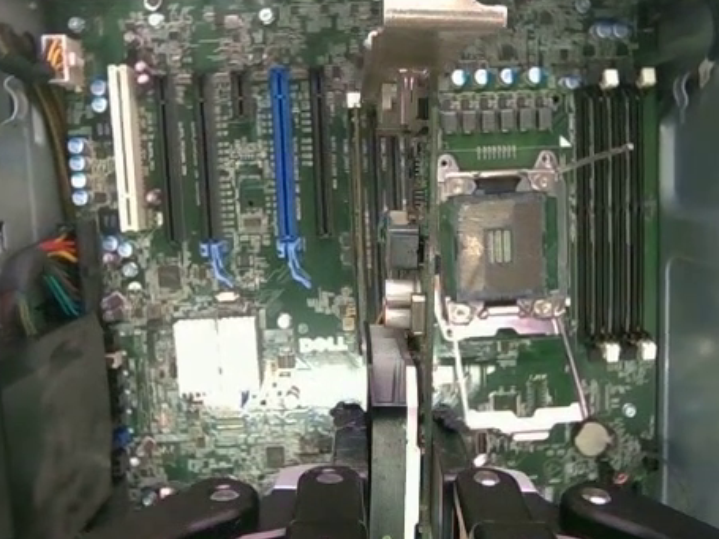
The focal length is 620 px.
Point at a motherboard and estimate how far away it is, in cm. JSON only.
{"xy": [239, 182], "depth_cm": 33.7}
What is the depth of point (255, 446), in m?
0.351
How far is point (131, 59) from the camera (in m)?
0.329
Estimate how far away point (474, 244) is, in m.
0.343
